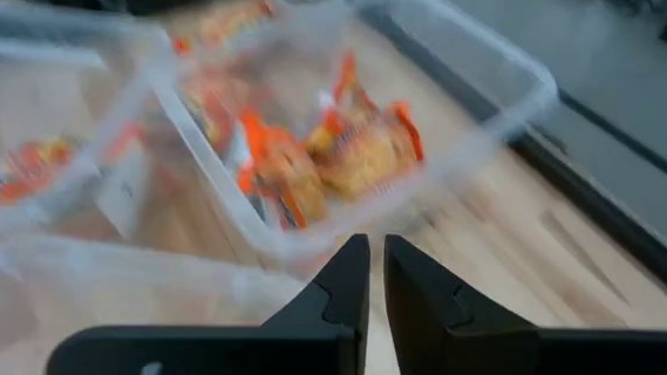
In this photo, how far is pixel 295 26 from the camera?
0.333 metres

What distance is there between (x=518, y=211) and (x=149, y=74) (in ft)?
1.166

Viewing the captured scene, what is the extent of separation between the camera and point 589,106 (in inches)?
75.54

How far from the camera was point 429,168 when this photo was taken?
9.32 inches

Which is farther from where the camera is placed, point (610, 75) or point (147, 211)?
point (610, 75)

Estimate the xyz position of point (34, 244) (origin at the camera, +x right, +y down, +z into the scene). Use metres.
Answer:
(-0.157, 0.030, 0.200)

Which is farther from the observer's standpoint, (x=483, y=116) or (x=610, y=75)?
(x=610, y=75)

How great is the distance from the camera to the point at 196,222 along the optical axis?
1.209ft

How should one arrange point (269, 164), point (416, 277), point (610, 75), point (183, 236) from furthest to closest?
point (610, 75) > point (183, 236) > point (269, 164) > point (416, 277)

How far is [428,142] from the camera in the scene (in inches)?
17.02

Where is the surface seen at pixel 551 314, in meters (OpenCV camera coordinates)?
(0.187, 0.109, 0.322)

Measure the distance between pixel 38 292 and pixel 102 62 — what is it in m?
0.204

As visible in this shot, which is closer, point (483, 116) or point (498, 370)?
point (498, 370)

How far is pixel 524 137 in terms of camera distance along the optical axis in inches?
16.61

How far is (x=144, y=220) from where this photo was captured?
0.348m

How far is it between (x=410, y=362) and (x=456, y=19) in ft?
1.105

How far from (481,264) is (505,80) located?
16.5cm

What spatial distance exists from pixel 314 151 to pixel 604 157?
6.127ft

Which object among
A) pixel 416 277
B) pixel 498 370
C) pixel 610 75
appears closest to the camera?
pixel 498 370

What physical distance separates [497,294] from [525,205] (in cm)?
10.7

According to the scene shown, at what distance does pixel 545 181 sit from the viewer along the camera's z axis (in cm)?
40.5

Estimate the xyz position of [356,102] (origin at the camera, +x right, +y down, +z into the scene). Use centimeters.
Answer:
(2.2, -8.1, 36.2)

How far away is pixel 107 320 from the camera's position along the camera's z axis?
30.6 cm
